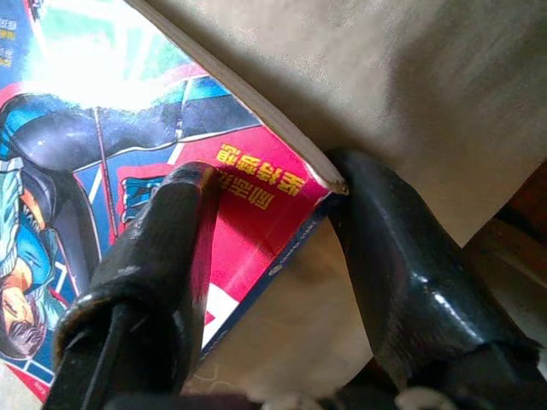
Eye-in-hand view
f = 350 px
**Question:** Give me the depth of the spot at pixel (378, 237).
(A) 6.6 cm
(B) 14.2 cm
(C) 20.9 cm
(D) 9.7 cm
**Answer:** (A)

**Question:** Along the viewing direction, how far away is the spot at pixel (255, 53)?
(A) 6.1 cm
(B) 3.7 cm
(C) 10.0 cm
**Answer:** (C)

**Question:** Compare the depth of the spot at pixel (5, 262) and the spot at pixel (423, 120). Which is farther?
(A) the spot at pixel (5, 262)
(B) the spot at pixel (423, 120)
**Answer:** (A)

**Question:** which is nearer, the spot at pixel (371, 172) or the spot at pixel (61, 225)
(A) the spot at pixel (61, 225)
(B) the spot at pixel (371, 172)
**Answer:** (B)

